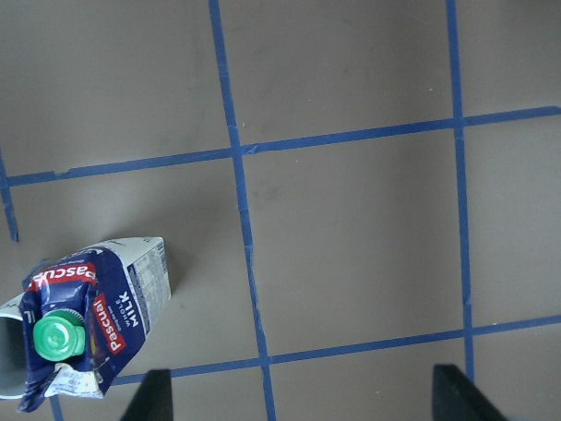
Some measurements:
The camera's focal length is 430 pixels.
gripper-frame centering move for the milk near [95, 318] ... Left 13.1 centimetres / down 2.5 centimetres.
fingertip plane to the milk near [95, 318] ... 13.4 centimetres.
